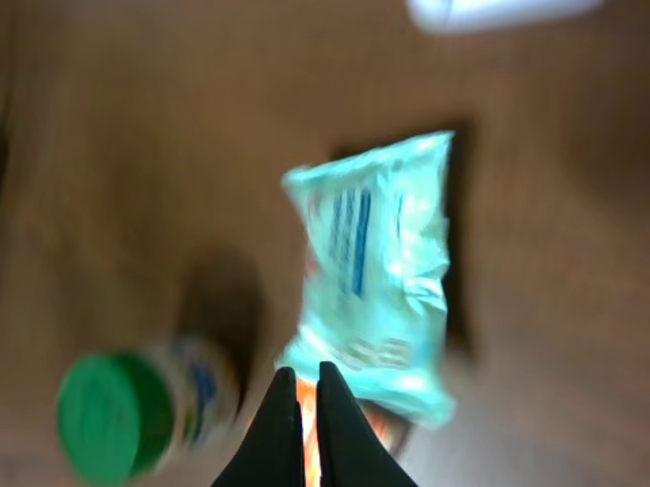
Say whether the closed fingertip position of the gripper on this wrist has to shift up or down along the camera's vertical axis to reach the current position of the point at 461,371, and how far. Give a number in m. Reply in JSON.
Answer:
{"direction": "down", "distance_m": 0.029}

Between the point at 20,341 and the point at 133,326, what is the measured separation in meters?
0.148

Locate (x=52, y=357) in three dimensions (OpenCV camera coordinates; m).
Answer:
(-0.233, 0.098, 0.359)

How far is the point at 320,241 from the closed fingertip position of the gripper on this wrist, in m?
0.148

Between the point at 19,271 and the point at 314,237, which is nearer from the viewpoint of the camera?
the point at 314,237

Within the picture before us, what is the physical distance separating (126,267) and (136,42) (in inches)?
6.99

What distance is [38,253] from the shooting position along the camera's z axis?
376 millimetres

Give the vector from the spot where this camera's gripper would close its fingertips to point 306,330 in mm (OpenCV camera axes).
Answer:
(-4, 14, 148)

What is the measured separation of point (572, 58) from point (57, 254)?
38.9 cm

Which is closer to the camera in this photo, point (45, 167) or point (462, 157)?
point (462, 157)

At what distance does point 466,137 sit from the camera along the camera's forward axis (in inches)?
8.91

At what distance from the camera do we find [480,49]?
0.741 feet

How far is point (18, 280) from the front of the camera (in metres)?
0.386

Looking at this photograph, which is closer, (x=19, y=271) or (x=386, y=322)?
(x=386, y=322)

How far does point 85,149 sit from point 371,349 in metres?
0.292

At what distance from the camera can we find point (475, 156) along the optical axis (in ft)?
0.734

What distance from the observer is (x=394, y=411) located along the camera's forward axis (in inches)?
9.02

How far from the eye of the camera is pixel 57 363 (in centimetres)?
35.6

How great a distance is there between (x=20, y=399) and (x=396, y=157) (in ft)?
1.276

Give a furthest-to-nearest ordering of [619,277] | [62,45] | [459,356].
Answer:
[62,45] → [459,356] → [619,277]

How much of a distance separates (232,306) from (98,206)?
15.6 centimetres

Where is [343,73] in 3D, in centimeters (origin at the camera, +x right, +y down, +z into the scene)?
(1.0, -10.0, 25.8)

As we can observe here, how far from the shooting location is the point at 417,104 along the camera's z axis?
23.8 centimetres

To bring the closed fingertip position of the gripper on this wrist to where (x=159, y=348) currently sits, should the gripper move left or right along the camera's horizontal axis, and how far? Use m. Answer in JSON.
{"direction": "left", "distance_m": 0.088}

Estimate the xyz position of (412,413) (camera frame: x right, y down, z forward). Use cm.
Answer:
(4.4, 8.6, 22.6)

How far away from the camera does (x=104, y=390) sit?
0.211 metres

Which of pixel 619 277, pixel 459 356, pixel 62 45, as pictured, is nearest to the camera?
pixel 619 277
